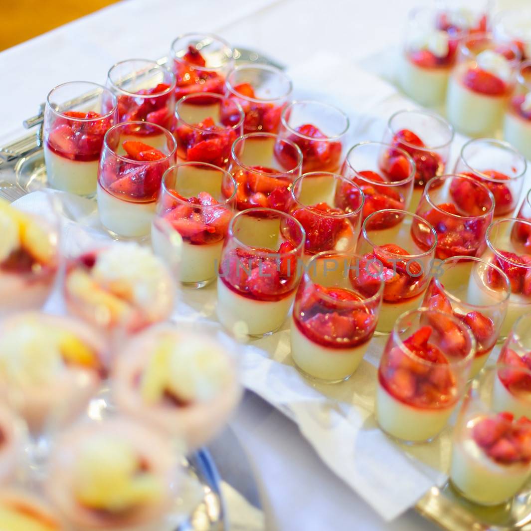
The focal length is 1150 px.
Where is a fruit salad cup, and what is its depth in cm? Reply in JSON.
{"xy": [498, 437], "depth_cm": 61.8}
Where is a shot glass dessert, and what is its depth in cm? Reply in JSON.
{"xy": [423, 375], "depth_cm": 63.6}
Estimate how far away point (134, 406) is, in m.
0.541
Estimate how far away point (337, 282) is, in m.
0.710
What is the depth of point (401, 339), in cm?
66.4
